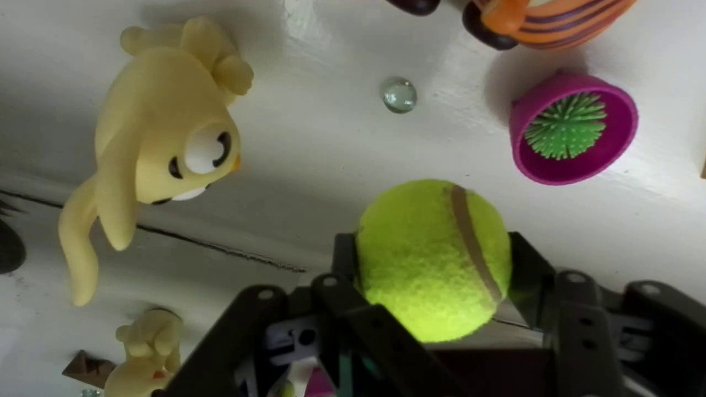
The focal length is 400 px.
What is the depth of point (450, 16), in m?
0.20
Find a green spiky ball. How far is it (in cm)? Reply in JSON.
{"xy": [565, 131], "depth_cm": 20.5}
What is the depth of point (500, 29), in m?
0.15
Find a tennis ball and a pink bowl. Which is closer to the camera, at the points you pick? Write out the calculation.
Tennis ball: at (432, 239), depth ~ 13.2 cm
Pink bowl: at (550, 171), depth ~ 22.4 cm
Comparison: 13.2 < 22.4
Closer to the camera: tennis ball
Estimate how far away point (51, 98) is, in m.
0.23
